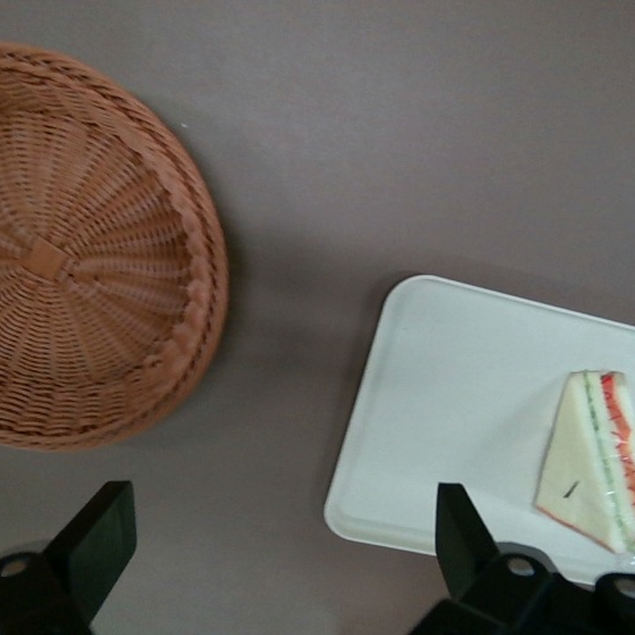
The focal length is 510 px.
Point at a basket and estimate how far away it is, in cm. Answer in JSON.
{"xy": [64, 261], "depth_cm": 40.4}
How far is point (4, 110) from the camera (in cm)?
36.9
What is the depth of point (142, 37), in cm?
37.1
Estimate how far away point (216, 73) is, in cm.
37.9
